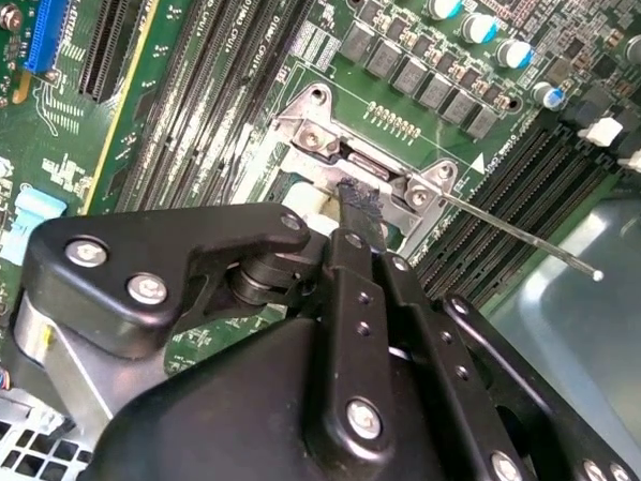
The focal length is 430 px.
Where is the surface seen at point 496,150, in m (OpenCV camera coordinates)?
(0.066, -0.034, 0.159)

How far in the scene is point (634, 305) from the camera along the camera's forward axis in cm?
14.6

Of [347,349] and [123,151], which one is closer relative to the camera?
[347,349]

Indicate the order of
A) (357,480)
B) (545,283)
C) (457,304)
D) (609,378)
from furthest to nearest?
(545,283) > (609,378) > (457,304) > (357,480)

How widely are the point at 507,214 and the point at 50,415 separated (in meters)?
0.278

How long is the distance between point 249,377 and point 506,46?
0.427 feet

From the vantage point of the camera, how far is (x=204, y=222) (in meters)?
0.094

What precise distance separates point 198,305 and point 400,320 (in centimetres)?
4.8

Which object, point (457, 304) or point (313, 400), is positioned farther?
point (457, 304)

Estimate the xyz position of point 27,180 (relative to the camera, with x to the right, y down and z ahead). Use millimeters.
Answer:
(-114, -23, 163)

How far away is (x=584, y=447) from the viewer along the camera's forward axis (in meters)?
0.086

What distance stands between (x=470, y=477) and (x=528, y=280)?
0.469ft

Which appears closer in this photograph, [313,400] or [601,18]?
[313,400]

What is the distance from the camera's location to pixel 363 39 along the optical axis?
0.439 feet

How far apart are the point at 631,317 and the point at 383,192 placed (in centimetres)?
9.5

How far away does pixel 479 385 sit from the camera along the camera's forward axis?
3.28 inches

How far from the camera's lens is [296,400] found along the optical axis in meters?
0.068

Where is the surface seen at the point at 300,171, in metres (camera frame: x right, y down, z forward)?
(-0.007, -0.025, 0.155)

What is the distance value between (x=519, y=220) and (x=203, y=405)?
0.151m

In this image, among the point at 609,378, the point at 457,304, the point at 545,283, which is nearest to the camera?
the point at 457,304

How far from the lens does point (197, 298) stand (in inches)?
3.83

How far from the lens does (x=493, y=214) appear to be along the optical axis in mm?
169

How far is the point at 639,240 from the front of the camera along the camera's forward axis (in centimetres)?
15.5
